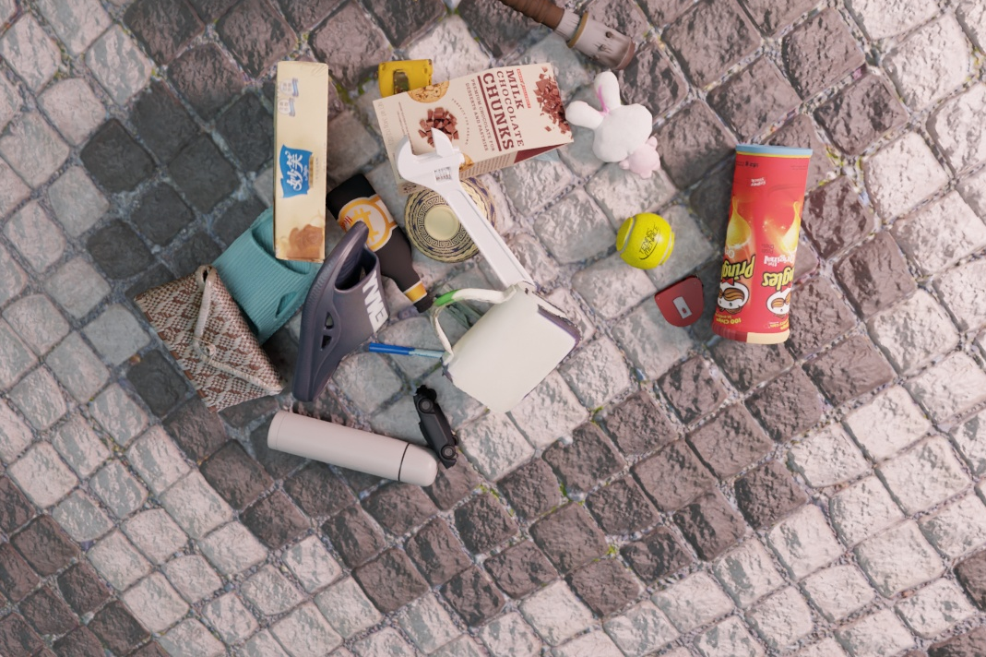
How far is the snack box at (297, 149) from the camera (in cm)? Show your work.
Edge pixels: (303, 61), (300, 261)
Physical span parallel to the image plane ≈ 22.6 cm
Span in the image = √((303 - 300)² + (261 - 61)²) = 200 px
Focal length ≈ 850 px
Depth = focal length × physical span / span in the image = 850 × 22.6 / 200 = 96.0 cm
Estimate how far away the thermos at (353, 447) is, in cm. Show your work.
Edge pixels: (269, 427), (437, 471)
Physical span parallel to the image plane ≈ 23.0 cm
Span in the image = √((437 - 269)² + (471 - 427)²) = 174 px
Depth = focal length × physical span / span in the image = 850 × 23.0 / 174 = 112.4 cm
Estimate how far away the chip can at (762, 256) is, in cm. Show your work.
Edge pixels: (773, 146), (748, 342)
Physical span parallel to the image plane ≈ 22.4 cm
Span in the image = √((773 - 748)² + (342 - 146)²) = 198 px
Depth = focal length × physical span / span in the image = 850 × 22.4 / 198 = 96.2 cm
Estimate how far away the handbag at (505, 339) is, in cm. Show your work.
Edge pixels: (438, 297), (529, 393)
Physical span parallel to the image plane ≈ 15.8 cm
Span in the image = √((529 - 438)² + (393 - 297)²) = 132 px
Depth = focal length × physical span / span in the image = 850 × 15.8 / 132 = 101.7 cm
